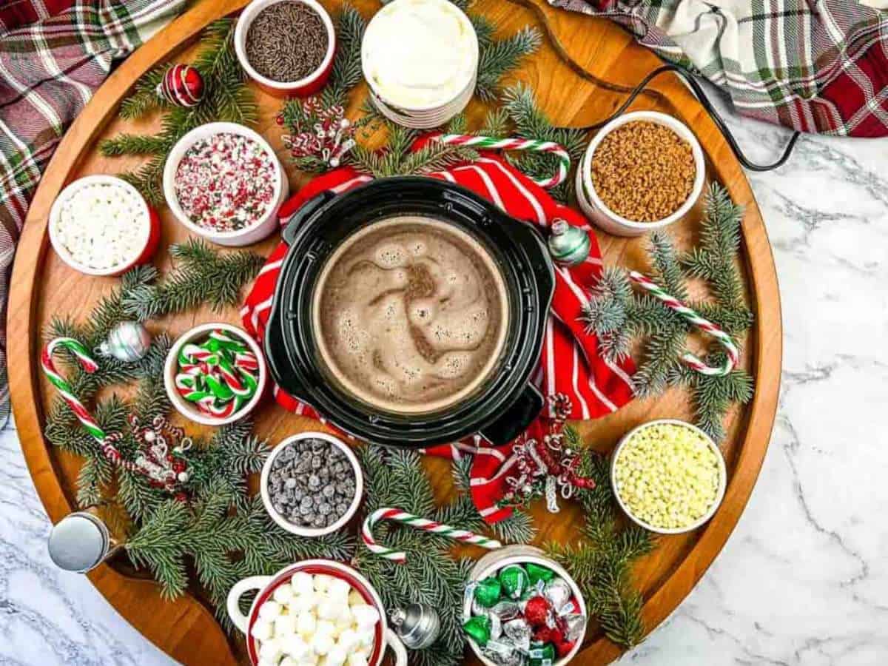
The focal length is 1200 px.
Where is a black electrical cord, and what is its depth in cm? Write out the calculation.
Position in the image: (707, 108)
Opposite edges: (633, 89), (789, 155)
Apparent size = √((789 - 633)² + (155 - 89)²) = 169 px
Physical size ≈ 14.7 cm
Depth = focal length · physical size / apparent size = 1200 · 14.7 / 169 = 104.4 cm
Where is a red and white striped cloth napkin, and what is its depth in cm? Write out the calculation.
Position in the image: (560, 334)
Opposite edges: (310, 183), (613, 409)
Apparent size = √((613 - 310)² + (409 - 183)²) = 378 px
Physical size ≈ 30.5 cm
Depth = focal length · physical size / apparent size = 1200 · 30.5 / 378 = 96.8 cm
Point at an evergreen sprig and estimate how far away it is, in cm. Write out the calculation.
Position in the image: (670, 325)
Opposite edges: (696, 422), (714, 183)
Apparent size = √((714 - 696)² + (422 - 183)²) = 240 px
Physical size ≈ 19.5 cm
Depth = focal length · physical size / apparent size = 1200 · 19.5 / 240 = 97.5 cm
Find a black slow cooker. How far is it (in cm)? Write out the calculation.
Position in the image: (523, 323)
Opposite edges: (283, 265), (539, 355)
Apparent size = √((539 - 283)² + (355 - 265)²) = 271 px
Physical size ≈ 20.3 cm
Depth = focal length · physical size / apparent size = 1200 · 20.3 / 271 = 89.9 cm
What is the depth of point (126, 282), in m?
0.99
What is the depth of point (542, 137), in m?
0.99
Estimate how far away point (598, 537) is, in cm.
97.4
